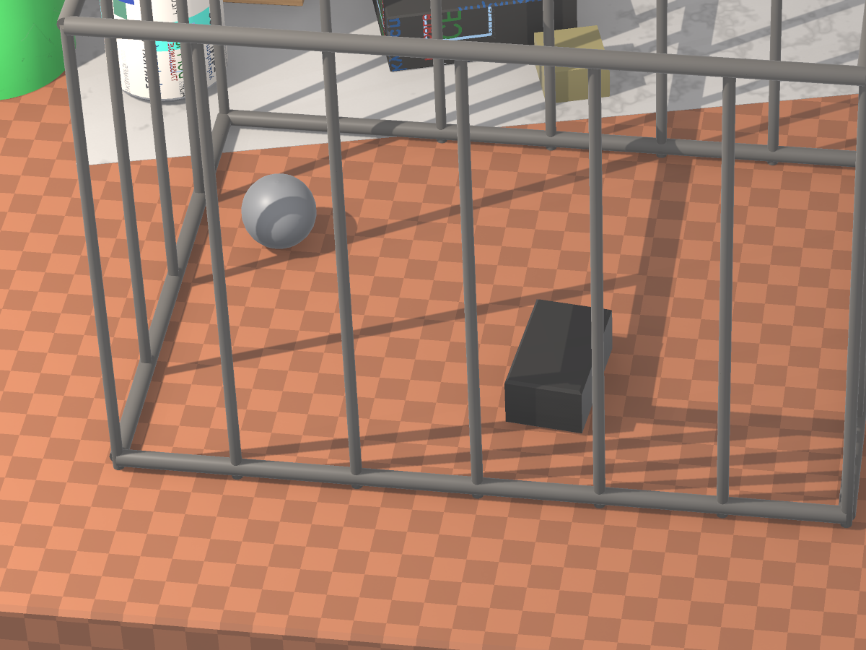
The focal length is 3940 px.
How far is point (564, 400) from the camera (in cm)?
153.8
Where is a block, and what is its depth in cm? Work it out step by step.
Position in the image: (554, 367)
Edge pixels: (514, 359), (591, 370)
Size in the image = √((591 − 514)² + (370 − 359)²) = 78 px
True size ≈ 3.1 cm
Depth = focal length × true size ÷ size in the image = 3940 × 3.1 ÷ 78 = 156.6 cm
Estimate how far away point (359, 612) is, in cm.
147.8
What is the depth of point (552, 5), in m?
1.636
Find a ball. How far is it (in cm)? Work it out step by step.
Position in the image: (278, 211)
Edge pixels: (255, 182), (303, 240)
Size in the image = √((303 − 255)² + (240 − 182)²) = 75 px
True size ≈ 3.1 cm
Depth = focal length × true size ÷ size in the image = 3940 × 3.1 ÷ 75 = 162.9 cm
